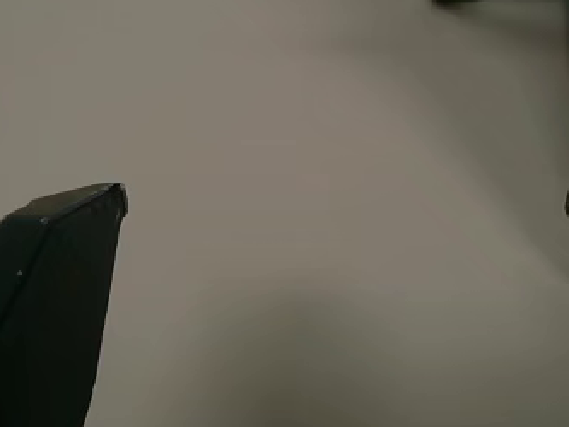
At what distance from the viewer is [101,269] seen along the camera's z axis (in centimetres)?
9.4

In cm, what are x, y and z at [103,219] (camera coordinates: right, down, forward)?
(-2.5, 0.1, 9.5)

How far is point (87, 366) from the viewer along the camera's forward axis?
8.7 centimetres

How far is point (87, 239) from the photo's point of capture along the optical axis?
88 millimetres

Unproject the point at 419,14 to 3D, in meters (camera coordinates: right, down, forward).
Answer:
(0.054, -0.080, 0.263)

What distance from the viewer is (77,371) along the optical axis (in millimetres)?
83

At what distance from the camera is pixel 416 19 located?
0.261 meters

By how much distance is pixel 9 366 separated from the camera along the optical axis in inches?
2.60

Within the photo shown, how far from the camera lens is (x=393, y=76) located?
0.237 m

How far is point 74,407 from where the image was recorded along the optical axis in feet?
0.268

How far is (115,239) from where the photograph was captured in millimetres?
101
